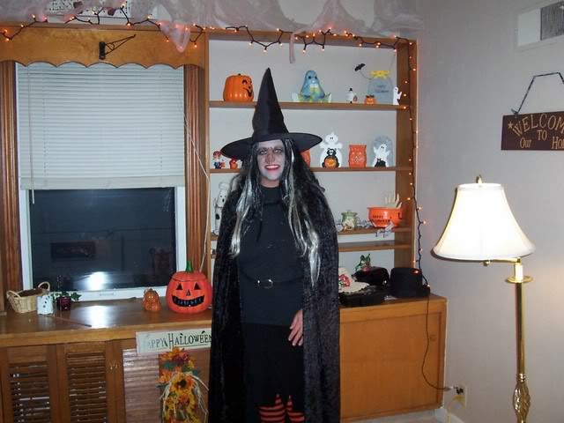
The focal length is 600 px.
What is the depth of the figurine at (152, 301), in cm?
318.7
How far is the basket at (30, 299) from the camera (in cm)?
308.5
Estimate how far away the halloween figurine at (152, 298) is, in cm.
318.7
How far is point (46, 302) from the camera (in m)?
3.11
